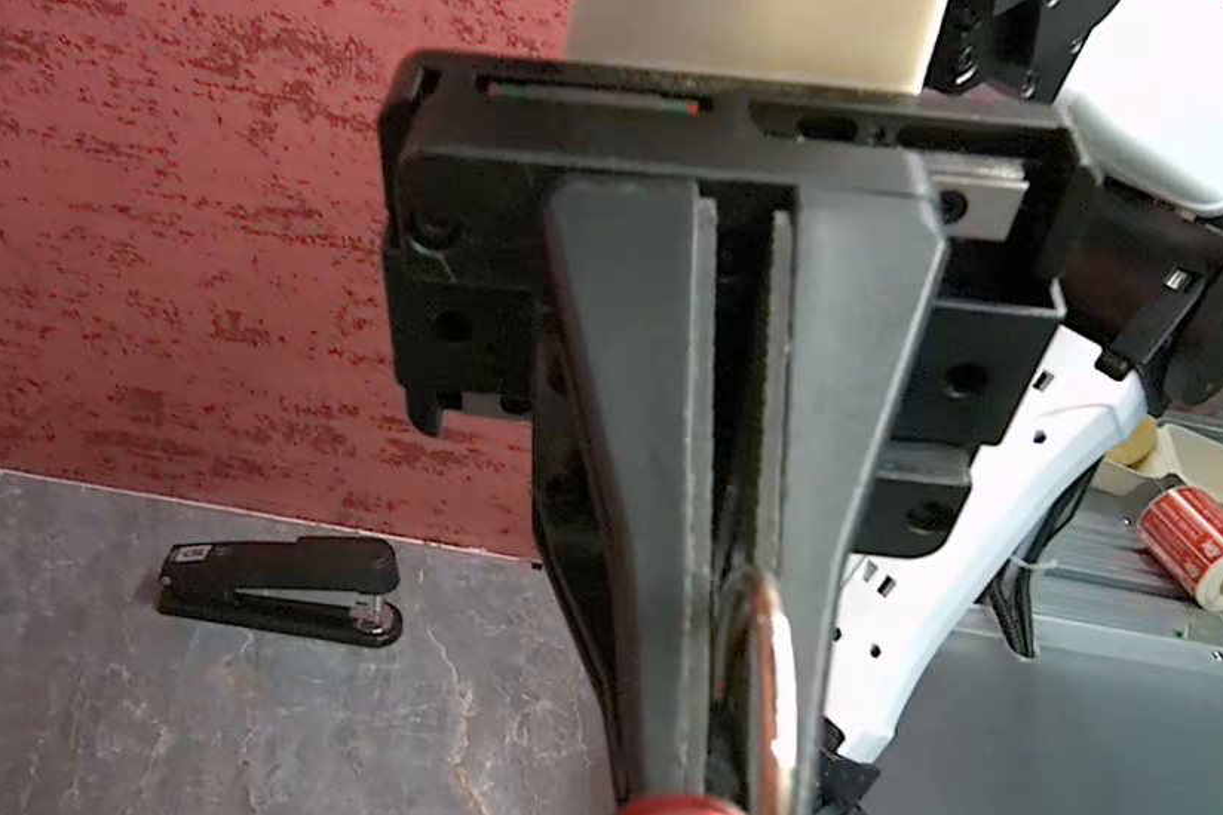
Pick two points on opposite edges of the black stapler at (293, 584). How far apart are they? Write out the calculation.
Physical size ≈ 13.9 cm
Edges: (161, 571), (385, 594)
Size in the image = sqrt((385 - 161)^2 + (594 - 571)^2) = 225 px
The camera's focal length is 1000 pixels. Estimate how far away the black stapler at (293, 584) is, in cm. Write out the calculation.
Distance from the camera = focal length * physical size / size in the image = 1000 * 13.9 / 225 = 61.8 cm
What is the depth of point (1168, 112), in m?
0.318
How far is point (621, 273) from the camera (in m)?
0.120
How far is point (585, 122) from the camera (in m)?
0.133
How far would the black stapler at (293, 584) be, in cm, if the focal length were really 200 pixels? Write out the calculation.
Distance from the camera = focal length * physical size / size in the image = 200 * 13.9 / 225 = 12.4 cm
